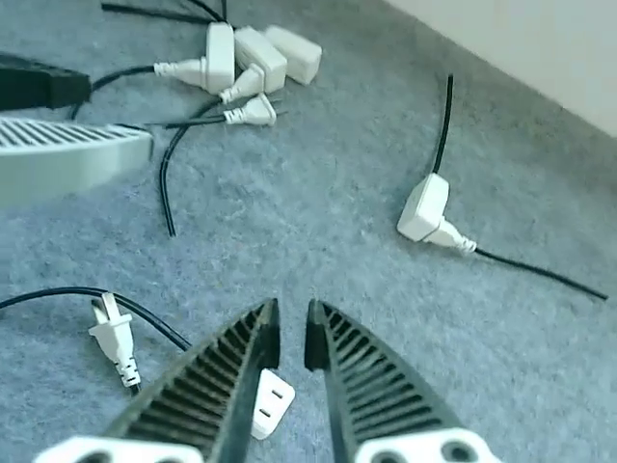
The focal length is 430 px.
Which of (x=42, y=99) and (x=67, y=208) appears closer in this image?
(x=42, y=99)

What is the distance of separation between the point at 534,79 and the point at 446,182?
21.6 centimetres

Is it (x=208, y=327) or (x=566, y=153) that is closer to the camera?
(x=208, y=327)

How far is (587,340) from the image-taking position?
0.334 metres

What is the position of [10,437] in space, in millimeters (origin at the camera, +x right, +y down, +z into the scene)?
(-154, 102, 215)

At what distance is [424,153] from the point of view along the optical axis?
36.9 cm

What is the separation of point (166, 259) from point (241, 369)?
19.1 cm

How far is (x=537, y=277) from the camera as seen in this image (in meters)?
0.346

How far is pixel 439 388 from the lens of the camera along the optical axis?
28.6cm

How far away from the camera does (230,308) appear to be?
0.270m

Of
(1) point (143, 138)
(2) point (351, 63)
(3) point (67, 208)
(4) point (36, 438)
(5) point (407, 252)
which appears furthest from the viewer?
(2) point (351, 63)

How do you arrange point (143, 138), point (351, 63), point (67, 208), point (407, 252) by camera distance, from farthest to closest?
point (351, 63) > point (407, 252) > point (67, 208) > point (143, 138)

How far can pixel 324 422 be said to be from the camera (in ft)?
0.846

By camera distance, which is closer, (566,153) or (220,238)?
(220,238)

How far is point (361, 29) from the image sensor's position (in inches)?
16.34

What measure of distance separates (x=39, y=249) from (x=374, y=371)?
0.236 metres

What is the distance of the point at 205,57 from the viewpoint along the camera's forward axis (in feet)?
1.059

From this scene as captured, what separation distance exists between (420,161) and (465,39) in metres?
0.181

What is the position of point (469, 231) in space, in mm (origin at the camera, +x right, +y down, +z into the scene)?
(121, 0, 347)

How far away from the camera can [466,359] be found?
0.983 ft

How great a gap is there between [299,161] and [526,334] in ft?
0.695

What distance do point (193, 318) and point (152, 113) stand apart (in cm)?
15.3

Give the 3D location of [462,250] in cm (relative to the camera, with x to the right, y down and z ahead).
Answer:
(10.8, 1.4, 32.6)
